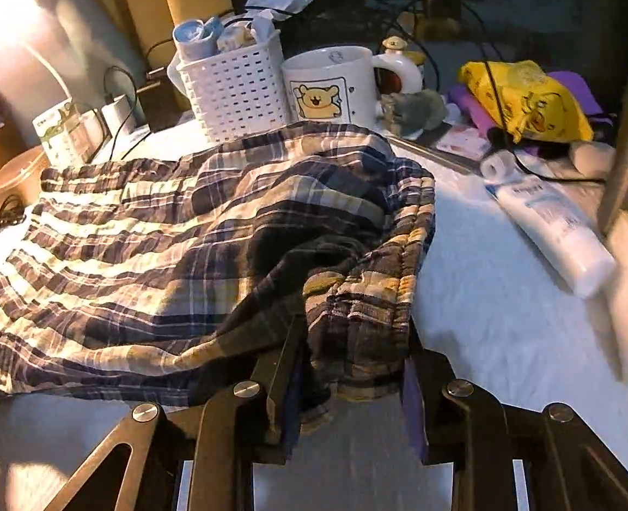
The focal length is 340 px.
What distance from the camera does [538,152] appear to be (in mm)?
243

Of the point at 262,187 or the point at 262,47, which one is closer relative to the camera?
the point at 262,187

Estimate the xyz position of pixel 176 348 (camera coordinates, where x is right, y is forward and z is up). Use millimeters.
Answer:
(-55, 122, -37)

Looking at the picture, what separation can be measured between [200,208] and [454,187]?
183mm

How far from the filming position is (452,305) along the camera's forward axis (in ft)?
0.568

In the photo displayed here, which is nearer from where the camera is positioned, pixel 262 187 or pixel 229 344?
pixel 229 344

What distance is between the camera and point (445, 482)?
115mm

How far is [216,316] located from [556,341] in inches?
6.60

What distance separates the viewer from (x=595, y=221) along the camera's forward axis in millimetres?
184

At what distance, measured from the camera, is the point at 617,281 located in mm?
130

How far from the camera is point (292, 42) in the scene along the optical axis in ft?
1.179

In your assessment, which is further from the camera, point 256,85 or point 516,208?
point 256,85

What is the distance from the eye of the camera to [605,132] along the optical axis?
0.752 feet

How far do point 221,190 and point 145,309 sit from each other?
8.2 cm

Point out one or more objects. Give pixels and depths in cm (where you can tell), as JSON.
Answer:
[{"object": "gathered waistband", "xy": [356, 304], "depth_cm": 9.8}, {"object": "pants", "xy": [193, 249]}, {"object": "bear mug", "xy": [329, 85], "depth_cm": 28.4}, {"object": "lotion tube", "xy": [552, 227], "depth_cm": 16.1}, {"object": "white basket", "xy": [236, 91], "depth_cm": 28.9}]

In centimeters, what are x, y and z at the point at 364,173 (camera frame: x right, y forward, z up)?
(2.3, 14.8, 3.7)

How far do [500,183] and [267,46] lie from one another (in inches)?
9.22

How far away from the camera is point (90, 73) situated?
33.3 centimetres
